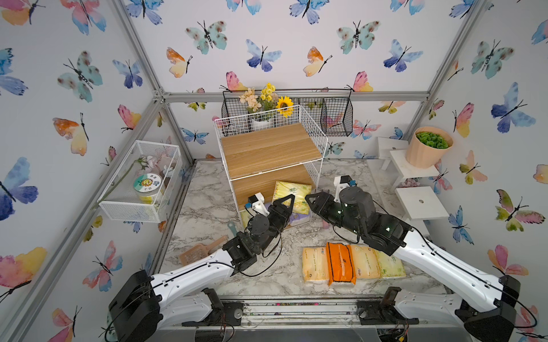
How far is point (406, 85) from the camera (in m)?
0.917
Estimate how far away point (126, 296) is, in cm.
42.7
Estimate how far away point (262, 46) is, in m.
0.825
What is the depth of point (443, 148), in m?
0.785
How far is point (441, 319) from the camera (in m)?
0.519
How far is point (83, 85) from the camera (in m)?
0.629
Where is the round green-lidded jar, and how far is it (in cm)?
(147, 185), 65.9 cm
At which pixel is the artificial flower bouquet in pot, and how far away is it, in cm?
(263, 105), 86.7 cm
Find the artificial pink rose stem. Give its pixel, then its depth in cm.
(163, 164), 80.0 cm
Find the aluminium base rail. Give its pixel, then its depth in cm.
(342, 315), 75.9 cm
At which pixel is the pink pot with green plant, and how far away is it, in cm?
(427, 146), 79.0 cm
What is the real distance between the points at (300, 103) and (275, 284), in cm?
75.6
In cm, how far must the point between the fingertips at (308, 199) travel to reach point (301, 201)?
2.3
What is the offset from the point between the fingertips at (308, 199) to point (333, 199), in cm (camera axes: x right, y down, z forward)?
6.1, -1.0, -8.6
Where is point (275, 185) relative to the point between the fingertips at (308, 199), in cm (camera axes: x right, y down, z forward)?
-10.7, -4.6, 3.8
